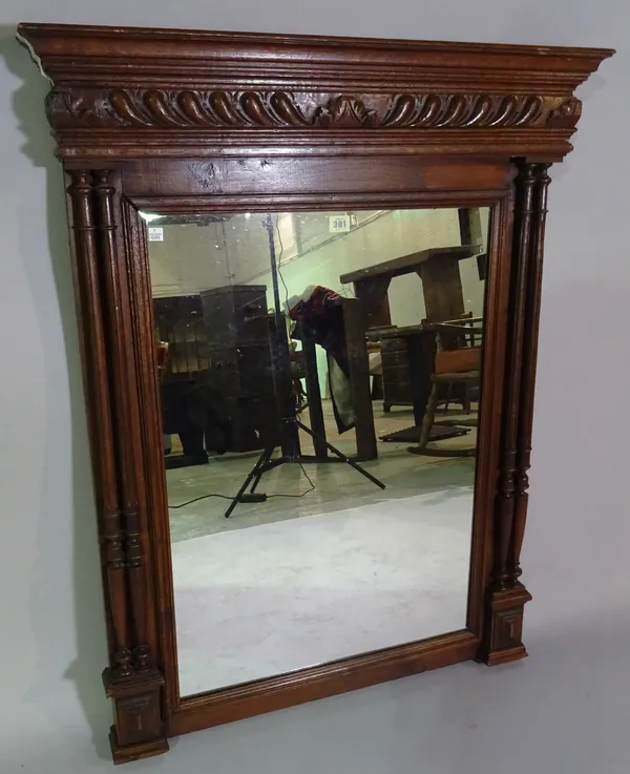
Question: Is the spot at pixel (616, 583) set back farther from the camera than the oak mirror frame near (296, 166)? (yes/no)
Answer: yes

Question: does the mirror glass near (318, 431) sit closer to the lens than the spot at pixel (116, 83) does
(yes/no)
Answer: no

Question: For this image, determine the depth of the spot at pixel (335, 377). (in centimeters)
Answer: 170.2 centimeters

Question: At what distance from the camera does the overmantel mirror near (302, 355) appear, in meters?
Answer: 1.680 meters

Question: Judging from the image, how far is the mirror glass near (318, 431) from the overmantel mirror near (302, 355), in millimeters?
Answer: 150 millimeters

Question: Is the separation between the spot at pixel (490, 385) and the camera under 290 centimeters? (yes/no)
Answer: yes

